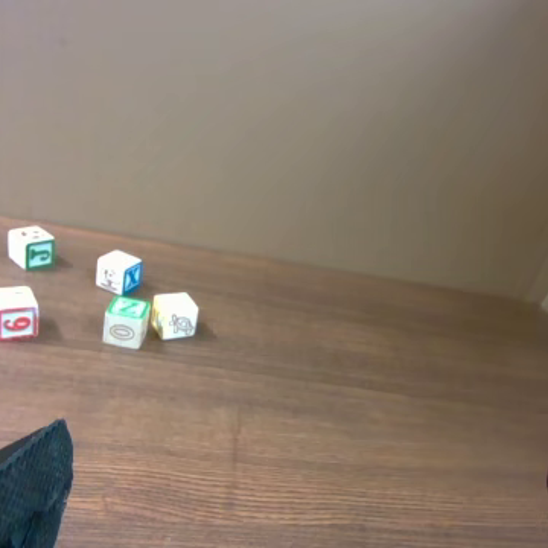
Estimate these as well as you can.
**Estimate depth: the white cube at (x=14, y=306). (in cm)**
37 cm

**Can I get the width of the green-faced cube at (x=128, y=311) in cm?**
3 cm

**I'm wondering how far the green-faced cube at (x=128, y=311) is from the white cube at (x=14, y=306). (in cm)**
8 cm

